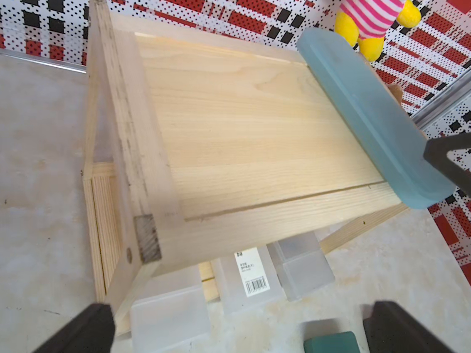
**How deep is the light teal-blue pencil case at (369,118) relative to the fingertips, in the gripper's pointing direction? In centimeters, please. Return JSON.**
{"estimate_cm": 19.5}

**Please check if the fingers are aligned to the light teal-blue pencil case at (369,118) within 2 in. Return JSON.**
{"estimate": false}

